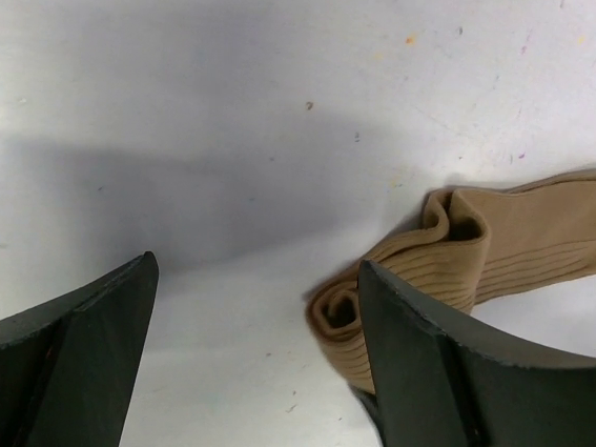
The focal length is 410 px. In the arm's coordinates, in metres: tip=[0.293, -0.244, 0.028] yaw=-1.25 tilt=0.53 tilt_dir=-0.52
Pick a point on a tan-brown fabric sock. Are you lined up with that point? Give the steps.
Tan-brown fabric sock: at (486, 244)
Going straight down, the gripper lands at: (239, 240)
Gap right in the picture ≈ 0.111 m
Gap up in the picture ≈ -0.016 m
Picture right, in the arm's axes = (cos(yaw), sin(yaw)) = (cos(-1.25), sin(-1.25)) = (0.315, -0.949)
Picture up, in the arm's axes = (-sin(yaw), cos(yaw)) = (0.949, 0.315)
Move = gap right * picture right + gap up * picture up = 0.111 * (0.315, -0.949) + (-0.016) * (0.949, 0.315) = (0.020, -0.110) m
Target = tip + move = (0.293, -0.244) + (0.020, -0.110) = (0.313, -0.354) m
Distance to move = sqrt(0.020^2 + (-0.110)^2) = 0.112 m
Lined up (within 0.02 m)? 0.112 >= 0.02, so no
